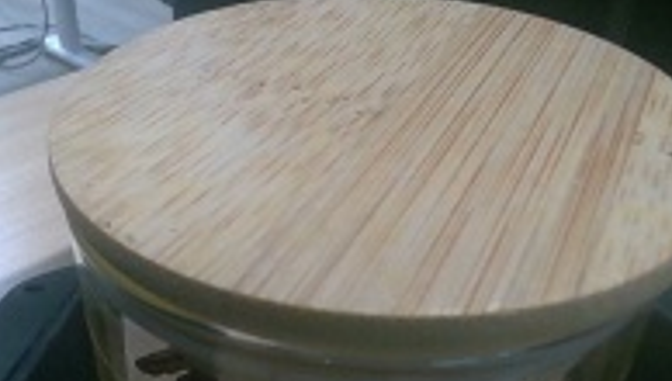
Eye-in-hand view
### I want to know how far the spot at pixel column 50, row 71 is from the spot at pixel column 129, row 5. (Unit: meters)
roughly 0.58 meters

### Given the spot at pixel column 29, row 167 and the spot at pixel column 129, row 5, return the one farther from the camera.
the spot at pixel column 129, row 5

### How much distance separates the camera from the spot at pixel column 614, row 15, in meters?
roughly 0.39 meters

### What's the range from the camera to the spot at pixel column 15, row 209, in meters?
roughly 0.41 meters

### How far away from the viewer does the spot at pixel column 116, row 15 sit, in meters?
roughly 2.53 meters

